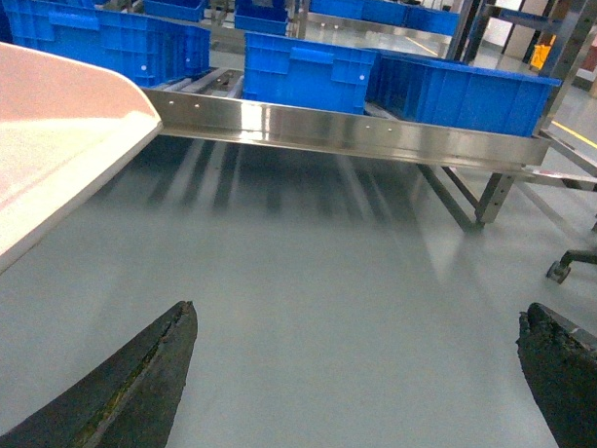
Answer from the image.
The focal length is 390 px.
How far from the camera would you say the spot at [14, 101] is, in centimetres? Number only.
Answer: 24.6
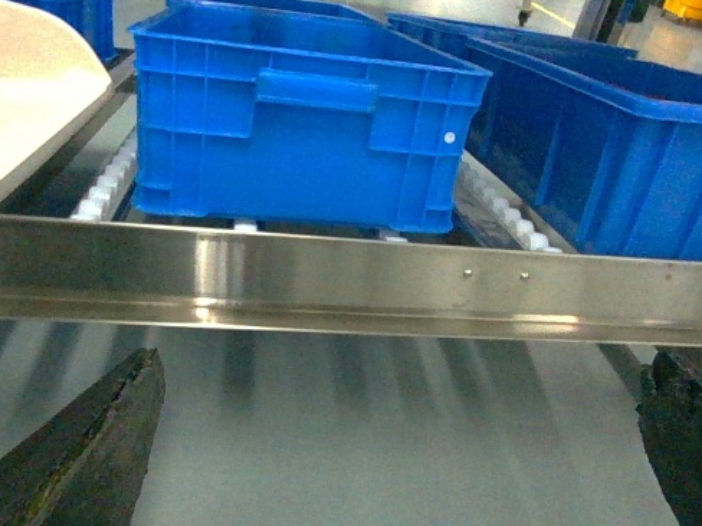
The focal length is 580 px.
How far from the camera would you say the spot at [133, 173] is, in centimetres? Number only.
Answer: 60.0
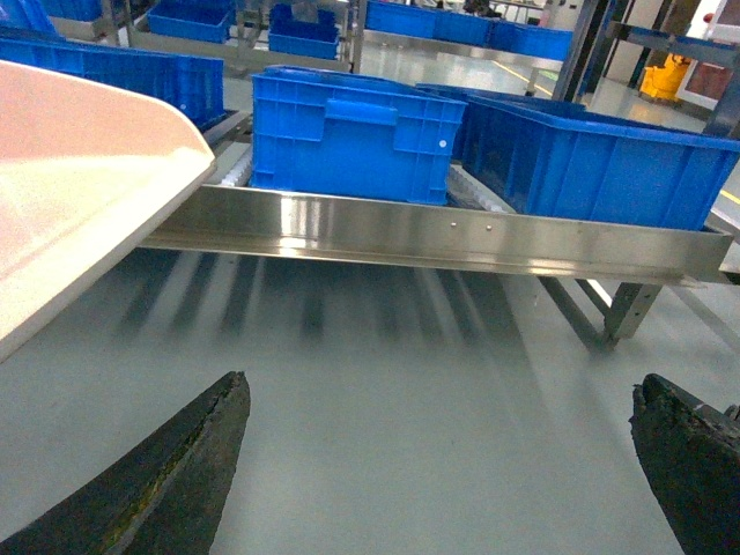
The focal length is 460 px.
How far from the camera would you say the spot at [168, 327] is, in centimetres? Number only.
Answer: 94.2
